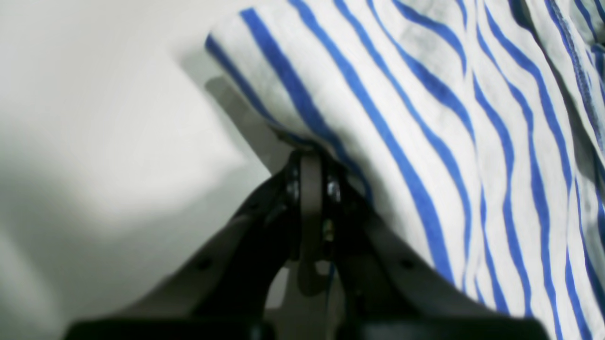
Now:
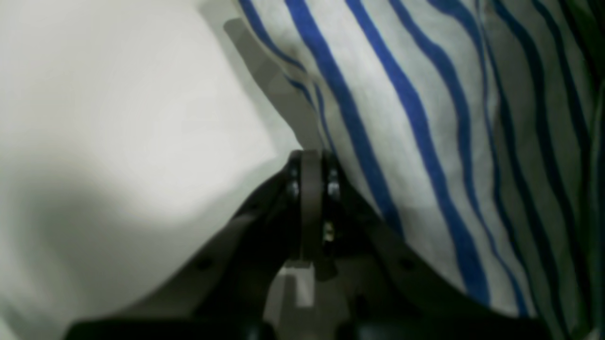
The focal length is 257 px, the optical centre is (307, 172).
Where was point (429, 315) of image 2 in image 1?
on the gripper
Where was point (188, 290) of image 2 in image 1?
on the gripper
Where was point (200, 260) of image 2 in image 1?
on the gripper
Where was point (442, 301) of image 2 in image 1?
on the gripper
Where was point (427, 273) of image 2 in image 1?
on the gripper
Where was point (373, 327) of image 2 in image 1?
on the gripper
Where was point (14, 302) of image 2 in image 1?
out of view
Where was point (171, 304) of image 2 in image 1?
on the gripper
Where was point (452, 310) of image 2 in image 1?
on the gripper
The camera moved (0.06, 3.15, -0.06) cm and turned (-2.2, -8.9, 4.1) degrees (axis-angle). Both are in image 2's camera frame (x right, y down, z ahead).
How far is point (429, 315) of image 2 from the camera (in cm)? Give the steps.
In image 1: it moves with the camera, so can't triangulate
Depth by eye ≈ 5.0 cm
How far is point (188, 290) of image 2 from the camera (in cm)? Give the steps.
In image 1: it moves with the camera, so can't triangulate
Depth by eye ≈ 5.5 cm
